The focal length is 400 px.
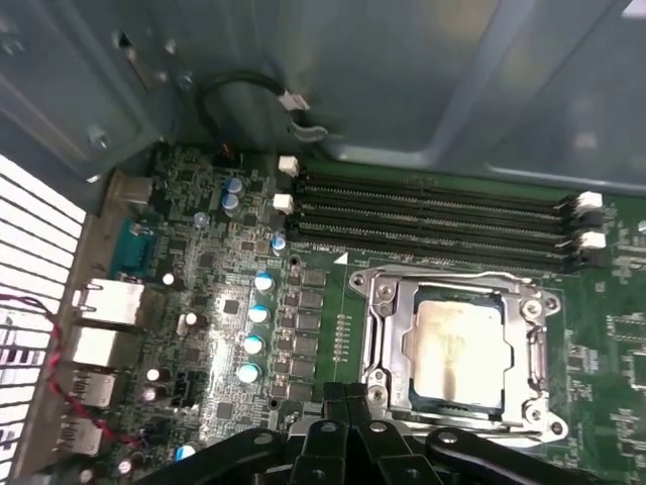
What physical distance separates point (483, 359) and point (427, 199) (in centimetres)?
8.1

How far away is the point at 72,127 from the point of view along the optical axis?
5.10 inches

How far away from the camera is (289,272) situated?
0.195m

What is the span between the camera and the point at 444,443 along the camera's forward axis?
0.334 feet

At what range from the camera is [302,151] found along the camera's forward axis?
20.9cm

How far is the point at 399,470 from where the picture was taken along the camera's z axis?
8.8cm

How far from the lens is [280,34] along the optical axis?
142 mm

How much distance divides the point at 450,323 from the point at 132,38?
16.6 centimetres

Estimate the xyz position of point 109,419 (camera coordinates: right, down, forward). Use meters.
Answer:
(-0.089, 0.073, 0.168)

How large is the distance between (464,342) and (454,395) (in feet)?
0.077

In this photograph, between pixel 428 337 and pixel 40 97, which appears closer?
pixel 40 97

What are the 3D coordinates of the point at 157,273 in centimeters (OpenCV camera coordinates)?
(-7.9, 1.3, 19.3)

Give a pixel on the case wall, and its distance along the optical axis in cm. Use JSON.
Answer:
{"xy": [404, 81], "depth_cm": 15.7}

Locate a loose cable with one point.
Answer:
(243, 77)

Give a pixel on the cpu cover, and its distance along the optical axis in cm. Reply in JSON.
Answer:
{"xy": [396, 349], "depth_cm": 18.0}

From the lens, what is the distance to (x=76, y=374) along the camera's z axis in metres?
0.163

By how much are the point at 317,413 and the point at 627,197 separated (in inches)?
7.66

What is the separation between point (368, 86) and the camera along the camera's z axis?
0.532 ft

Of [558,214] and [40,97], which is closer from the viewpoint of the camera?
[40,97]

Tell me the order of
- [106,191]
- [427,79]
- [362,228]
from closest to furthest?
[427,79], [106,191], [362,228]
